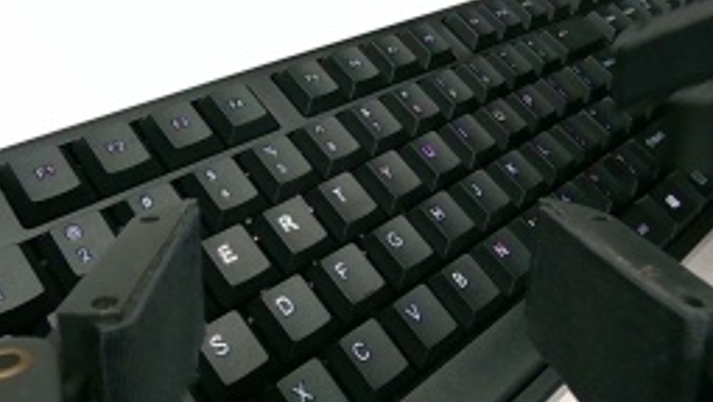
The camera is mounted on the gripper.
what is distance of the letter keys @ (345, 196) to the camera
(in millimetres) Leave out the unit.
169

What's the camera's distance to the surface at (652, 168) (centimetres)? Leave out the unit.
22.8

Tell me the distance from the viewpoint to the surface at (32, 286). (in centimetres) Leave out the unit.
12.6

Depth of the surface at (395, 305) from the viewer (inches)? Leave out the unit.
6.1

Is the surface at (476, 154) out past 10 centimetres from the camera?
yes

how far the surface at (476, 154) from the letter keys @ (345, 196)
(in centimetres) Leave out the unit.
5.3

